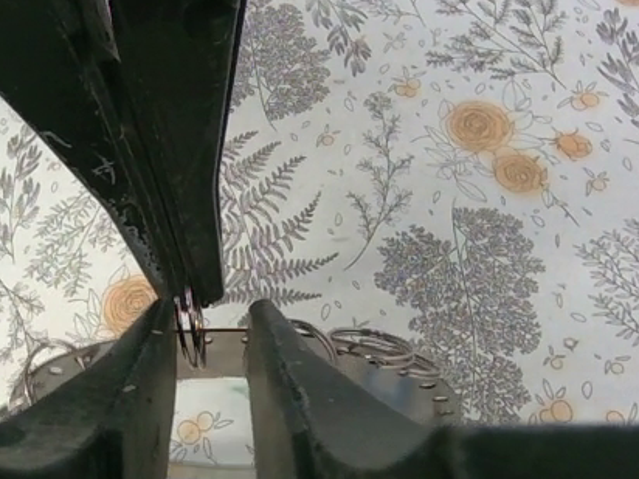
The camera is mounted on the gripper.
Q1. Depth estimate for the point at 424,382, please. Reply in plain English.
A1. The point at 424,382 is at a depth of 35.1 centimetres.

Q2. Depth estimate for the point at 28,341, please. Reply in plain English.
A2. The point at 28,341 is at a depth of 36.6 centimetres.

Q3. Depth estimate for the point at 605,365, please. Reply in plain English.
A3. The point at 605,365 is at a depth of 36.2 centimetres.

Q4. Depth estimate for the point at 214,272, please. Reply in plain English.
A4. The point at 214,272 is at a depth of 14.8 centimetres.

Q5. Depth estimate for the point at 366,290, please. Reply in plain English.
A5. The point at 366,290 is at a depth of 38.2 centimetres.

